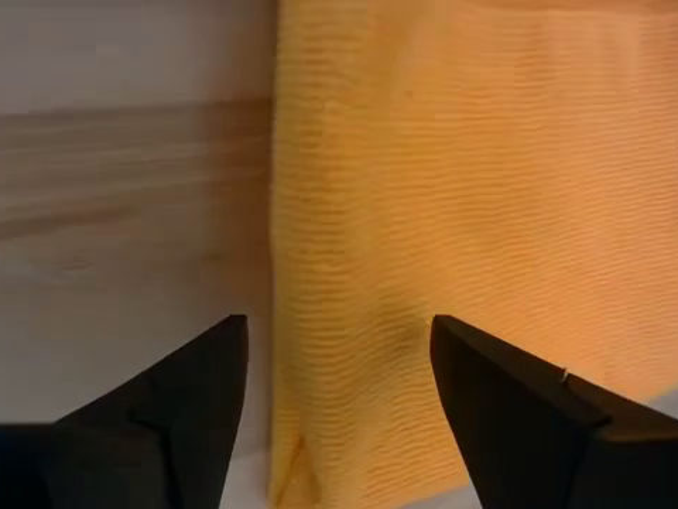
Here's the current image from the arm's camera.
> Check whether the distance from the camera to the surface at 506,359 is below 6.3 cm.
Nope
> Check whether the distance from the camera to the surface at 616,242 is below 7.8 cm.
Nope
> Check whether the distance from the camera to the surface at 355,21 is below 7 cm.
Nope
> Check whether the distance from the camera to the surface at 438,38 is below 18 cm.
Yep
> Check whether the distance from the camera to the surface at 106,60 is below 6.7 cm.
Nope
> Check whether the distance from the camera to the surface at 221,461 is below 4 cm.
Nope
